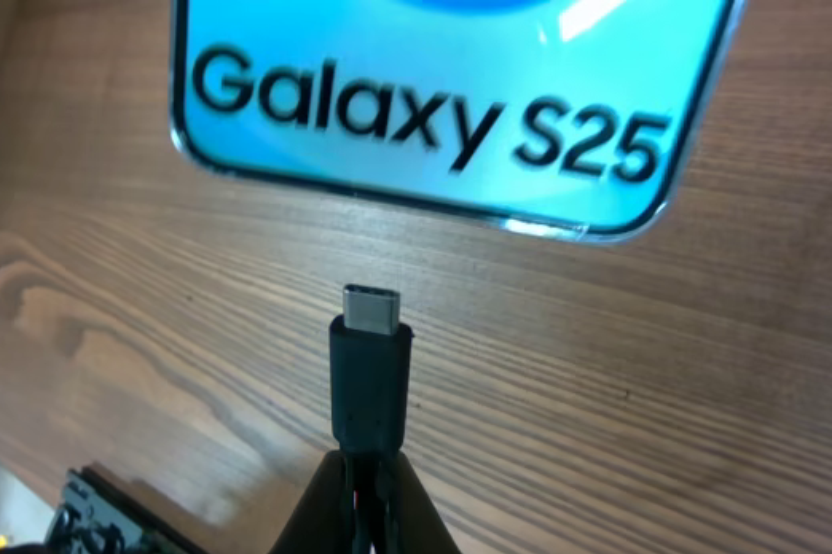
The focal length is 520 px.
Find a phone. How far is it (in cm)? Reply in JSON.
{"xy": [501, 112], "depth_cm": 6.7}
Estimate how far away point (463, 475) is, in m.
0.32
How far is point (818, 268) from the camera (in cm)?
25.0
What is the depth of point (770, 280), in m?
0.26
